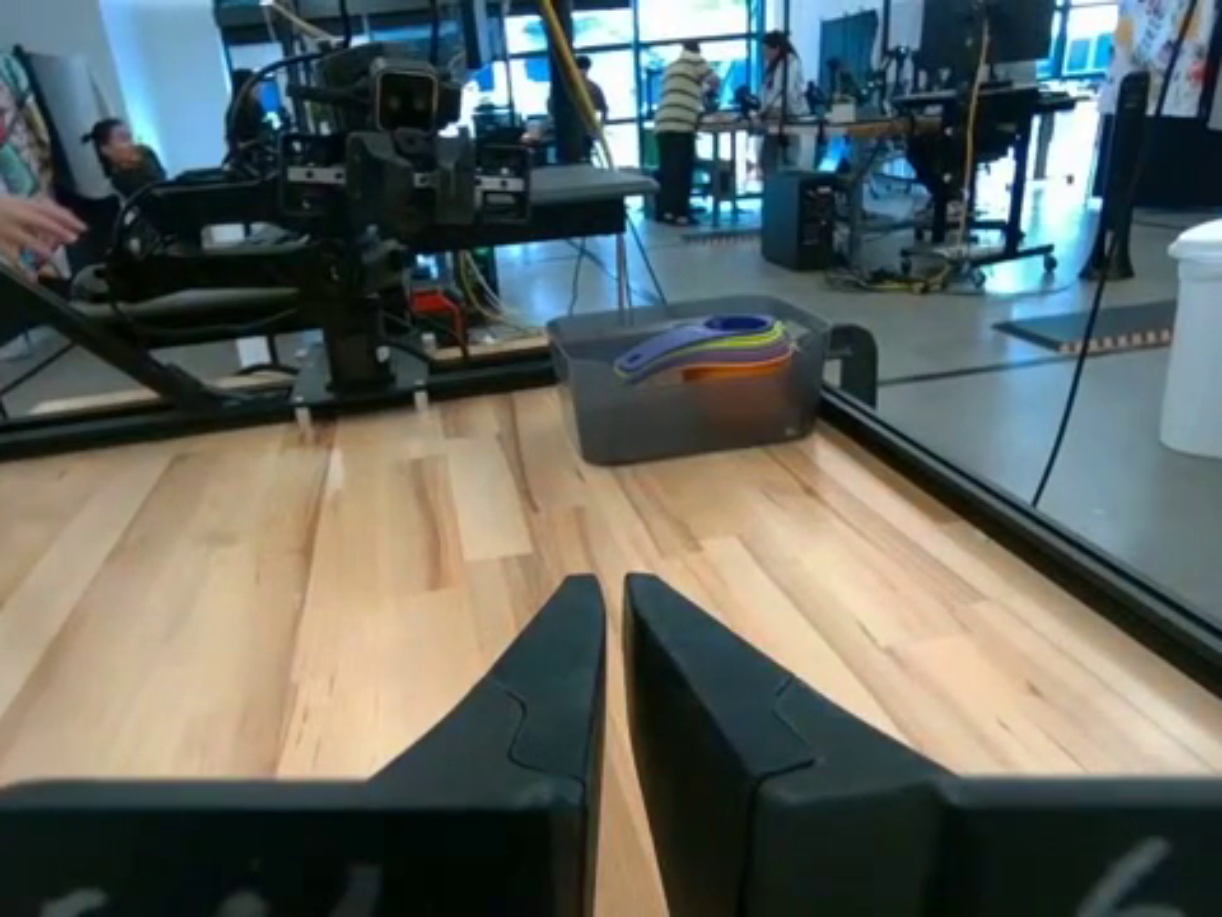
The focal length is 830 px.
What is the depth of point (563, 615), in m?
0.091
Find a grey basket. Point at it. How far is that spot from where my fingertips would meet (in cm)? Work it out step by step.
Where the fingertips would meet: pixel (619, 605), depth ≈ 10.9 cm
Grey basket: pixel (663, 419), depth ≈ 59.1 cm
Forward = object depth - fingertip depth = 59.1 - 10.9 = 48.2 cm
Right of the fingertips ≈ 7.8 cm
Down from the fingertips ≈ -5.1 cm
Distance = sqrt(forward^2 + right^2 + down^2) = sqrt(48.2^2 + 7.8^2 + (-5.1)^2) = 49.1 cm
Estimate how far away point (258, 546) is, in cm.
53.7
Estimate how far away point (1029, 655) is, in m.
0.369
